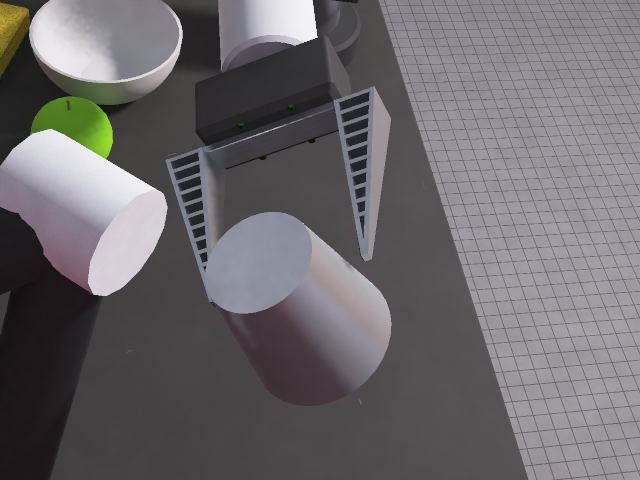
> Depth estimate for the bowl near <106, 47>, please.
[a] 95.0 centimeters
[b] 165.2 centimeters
[a] 95.0 centimeters
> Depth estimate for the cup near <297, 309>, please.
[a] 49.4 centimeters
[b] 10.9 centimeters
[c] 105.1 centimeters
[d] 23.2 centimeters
[a] 49.4 centimeters
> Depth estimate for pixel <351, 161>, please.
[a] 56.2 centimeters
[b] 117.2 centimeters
[a] 56.2 centimeters
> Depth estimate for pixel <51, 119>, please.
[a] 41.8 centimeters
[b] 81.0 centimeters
[b] 81.0 centimeters
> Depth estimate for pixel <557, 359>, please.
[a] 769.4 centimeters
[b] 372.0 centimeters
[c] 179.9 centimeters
[c] 179.9 centimeters
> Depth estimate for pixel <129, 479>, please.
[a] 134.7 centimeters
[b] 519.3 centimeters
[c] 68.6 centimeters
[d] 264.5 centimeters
[c] 68.6 centimeters
